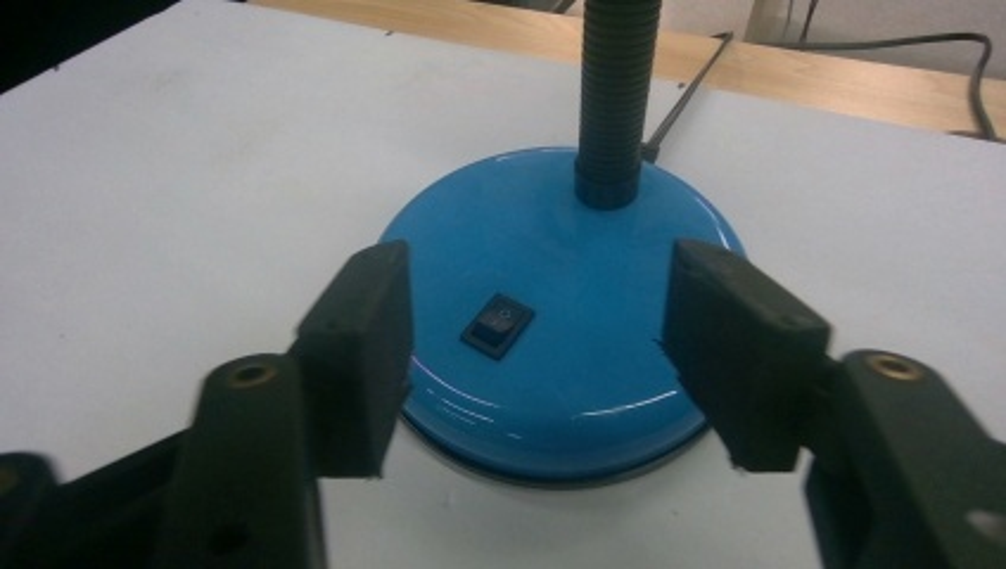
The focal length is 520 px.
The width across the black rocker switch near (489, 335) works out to 1.5 centimetres.
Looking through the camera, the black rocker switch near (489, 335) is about 16.2 centimetres away.
